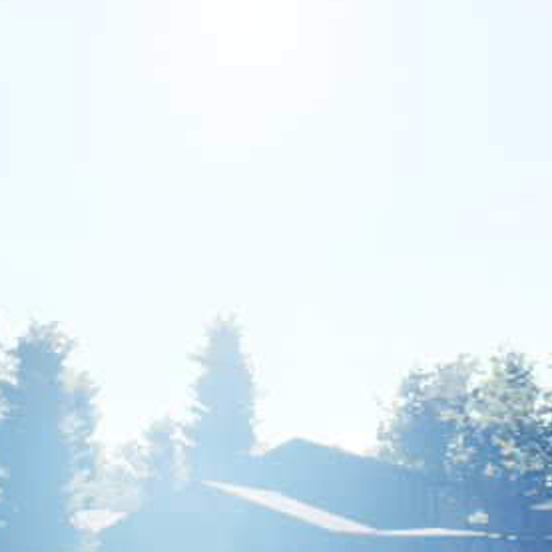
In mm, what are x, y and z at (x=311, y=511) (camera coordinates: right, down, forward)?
(1697, 11269, 29004)

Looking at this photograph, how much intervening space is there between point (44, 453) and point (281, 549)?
1436 cm

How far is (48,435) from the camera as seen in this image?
99.1 ft

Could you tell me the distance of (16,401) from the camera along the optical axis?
104 feet

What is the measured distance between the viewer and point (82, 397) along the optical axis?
60.8 metres

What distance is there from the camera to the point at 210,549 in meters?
26.8

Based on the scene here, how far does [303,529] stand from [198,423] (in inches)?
1308

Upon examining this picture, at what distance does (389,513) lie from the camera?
3378cm

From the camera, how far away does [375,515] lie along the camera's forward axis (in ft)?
111

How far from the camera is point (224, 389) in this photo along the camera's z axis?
2306 inches

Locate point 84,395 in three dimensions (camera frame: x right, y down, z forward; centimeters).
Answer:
(-1913, 1216, 6078)

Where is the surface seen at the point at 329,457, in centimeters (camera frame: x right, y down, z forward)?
(308, 1077, 3633)

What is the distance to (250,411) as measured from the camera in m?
58.4

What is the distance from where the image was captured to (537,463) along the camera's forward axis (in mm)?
63475
